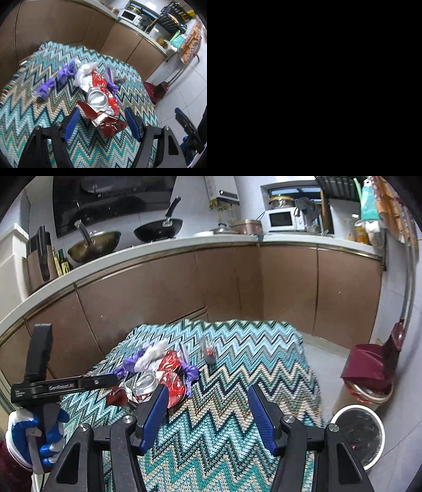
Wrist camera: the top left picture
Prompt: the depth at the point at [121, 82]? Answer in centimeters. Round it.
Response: 29 centimeters

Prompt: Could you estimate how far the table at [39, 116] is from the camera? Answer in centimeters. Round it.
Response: 13 centimeters

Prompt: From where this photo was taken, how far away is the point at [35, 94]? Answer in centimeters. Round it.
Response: 13 centimeters

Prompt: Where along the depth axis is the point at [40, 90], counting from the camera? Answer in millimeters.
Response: 138 millimeters

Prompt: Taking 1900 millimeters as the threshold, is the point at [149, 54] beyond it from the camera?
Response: no

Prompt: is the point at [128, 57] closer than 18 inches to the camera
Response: no

